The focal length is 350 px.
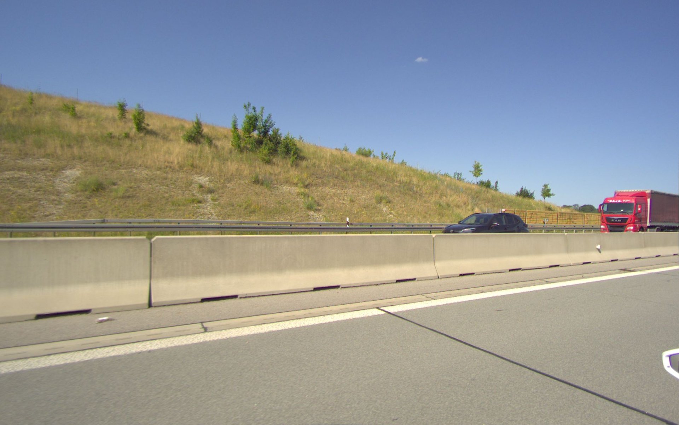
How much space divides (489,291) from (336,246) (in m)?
3.12

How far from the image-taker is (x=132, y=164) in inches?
1014

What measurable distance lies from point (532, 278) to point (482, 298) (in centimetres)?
312

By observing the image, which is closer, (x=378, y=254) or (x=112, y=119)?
(x=378, y=254)

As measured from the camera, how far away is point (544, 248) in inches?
430

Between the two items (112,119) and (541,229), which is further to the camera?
(112,119)

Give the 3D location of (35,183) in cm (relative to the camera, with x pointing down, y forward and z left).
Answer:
(-181, 2055, 1809)

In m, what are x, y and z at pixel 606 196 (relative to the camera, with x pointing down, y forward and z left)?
(-1.62, 31.19, -23.69)

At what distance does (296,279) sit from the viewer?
6482mm

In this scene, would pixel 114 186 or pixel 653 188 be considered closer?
pixel 114 186

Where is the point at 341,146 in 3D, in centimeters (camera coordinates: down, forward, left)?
(-973, 5175, 12)

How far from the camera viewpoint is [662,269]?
10.3 metres

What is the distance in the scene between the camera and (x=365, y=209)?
3058 centimetres

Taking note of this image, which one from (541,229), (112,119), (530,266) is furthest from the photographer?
(112,119)

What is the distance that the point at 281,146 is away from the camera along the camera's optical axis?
3521cm

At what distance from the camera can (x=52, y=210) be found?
19150 mm

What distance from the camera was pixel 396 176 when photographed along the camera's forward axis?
40575mm

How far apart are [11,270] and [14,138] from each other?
2663cm

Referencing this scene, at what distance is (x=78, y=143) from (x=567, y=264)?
1230 inches

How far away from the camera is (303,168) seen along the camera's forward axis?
34.5m

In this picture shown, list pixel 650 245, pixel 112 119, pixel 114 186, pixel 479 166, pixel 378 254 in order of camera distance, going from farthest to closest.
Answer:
pixel 479 166
pixel 112 119
pixel 114 186
pixel 650 245
pixel 378 254

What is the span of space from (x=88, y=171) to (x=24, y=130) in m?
6.95

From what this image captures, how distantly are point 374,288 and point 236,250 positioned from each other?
2.69m
